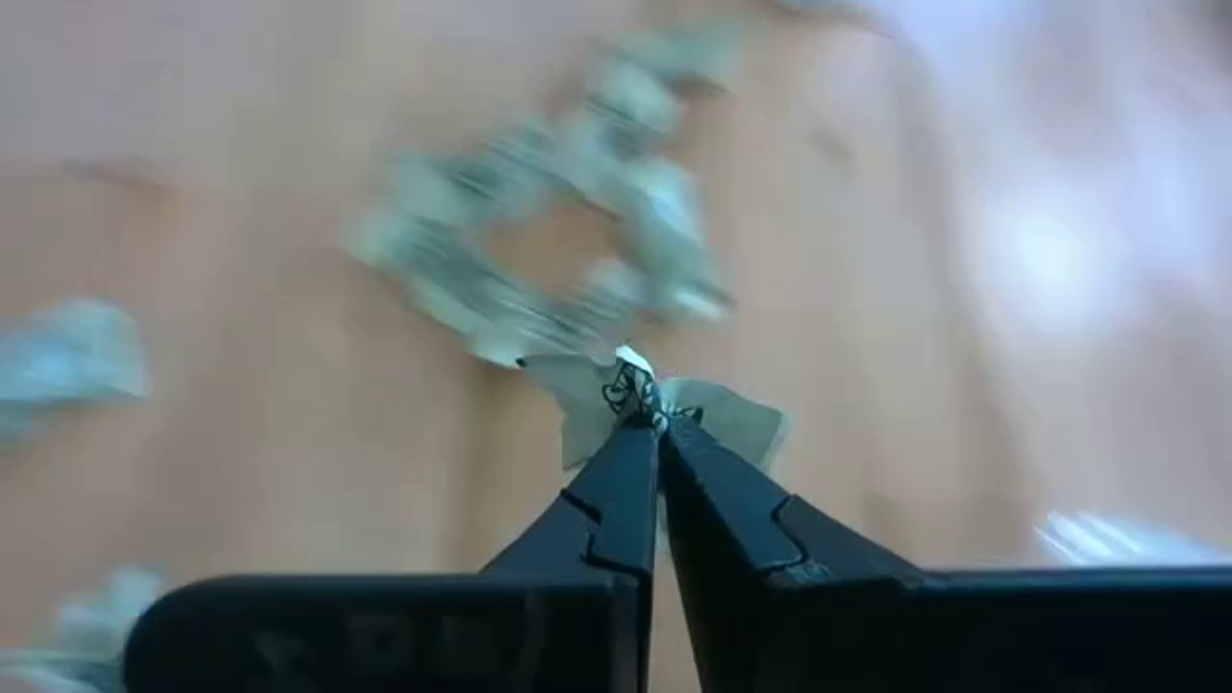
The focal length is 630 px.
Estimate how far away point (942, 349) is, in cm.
21.7
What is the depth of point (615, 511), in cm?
7.1
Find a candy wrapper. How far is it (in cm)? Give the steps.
Position in the image: (70, 355)
Edges: (40, 312), (75, 404)
Span in the image = √((75 - 40)² + (404 - 312)²) = 98 px
Physical span ≈ 2.5 cm
Depth = focal length × physical span / span in the image = 630 × 2.5 / 98 = 16.1 cm
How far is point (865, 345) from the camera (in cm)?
21.1
